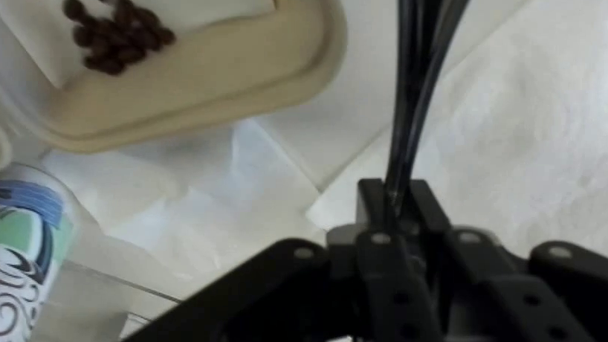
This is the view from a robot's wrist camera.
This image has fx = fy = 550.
Measured point to point, the surface at 389,306 and the surface at 455,46 are 16.4 centimeters apart.
From the lens, the dark spoon at 423,18 is about 11.7 centimeters away.
The scene depth at the surface at 33,15 is 24.2 centimeters.
Between the surface at 201,270 and the surface at 389,306, the one closer to the camera is the surface at 389,306.
Measured from the camera, the surface at 431,156 is 26.8 centimeters away.
Judging by eye, the surface at 584,158 is 25.8 centimeters from the camera.
